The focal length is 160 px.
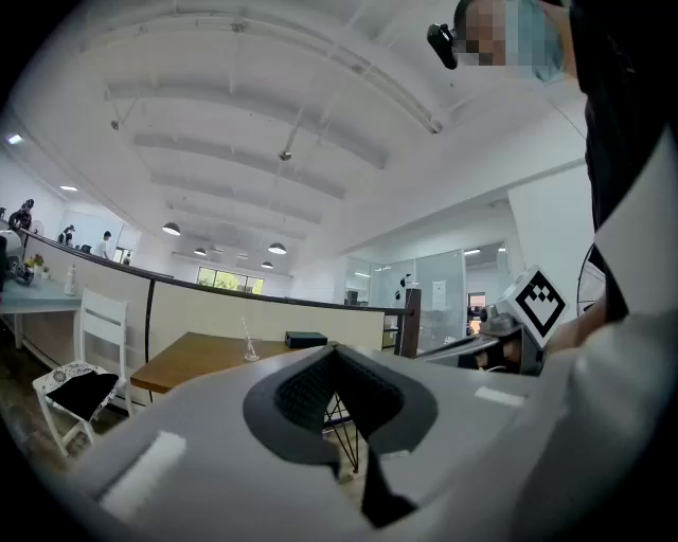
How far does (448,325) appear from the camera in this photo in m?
3.008

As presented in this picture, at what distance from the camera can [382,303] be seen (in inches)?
185.70

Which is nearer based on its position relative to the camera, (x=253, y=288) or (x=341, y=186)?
(x=341, y=186)

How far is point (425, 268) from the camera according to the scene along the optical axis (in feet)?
12.489

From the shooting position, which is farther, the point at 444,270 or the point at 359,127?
the point at 444,270

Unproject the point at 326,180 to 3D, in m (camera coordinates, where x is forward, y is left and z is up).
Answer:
(3.587, 0.231, 2.152)

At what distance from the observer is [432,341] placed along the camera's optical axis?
321.6 cm

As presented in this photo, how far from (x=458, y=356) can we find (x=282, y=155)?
2570 mm

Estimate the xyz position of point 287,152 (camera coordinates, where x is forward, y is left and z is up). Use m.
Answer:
(1.885, 0.676, 1.614)

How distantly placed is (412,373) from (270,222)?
5709mm

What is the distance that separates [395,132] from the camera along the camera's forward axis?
2107mm

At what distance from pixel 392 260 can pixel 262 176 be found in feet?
13.888

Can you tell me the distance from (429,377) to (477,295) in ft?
14.356

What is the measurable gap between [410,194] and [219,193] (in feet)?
15.144

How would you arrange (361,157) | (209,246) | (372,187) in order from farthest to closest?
(209,246)
(372,187)
(361,157)

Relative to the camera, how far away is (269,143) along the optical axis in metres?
2.542

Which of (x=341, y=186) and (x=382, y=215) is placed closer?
(x=382, y=215)

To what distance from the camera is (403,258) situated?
4372 mm

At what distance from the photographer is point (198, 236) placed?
4.855 meters

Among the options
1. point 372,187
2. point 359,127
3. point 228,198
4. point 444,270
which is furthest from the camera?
point 228,198

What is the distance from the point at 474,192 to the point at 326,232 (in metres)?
3.730

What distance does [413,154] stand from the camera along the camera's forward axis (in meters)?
2.159

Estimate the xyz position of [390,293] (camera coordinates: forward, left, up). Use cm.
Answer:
(457.9, -160.4, -74.1)
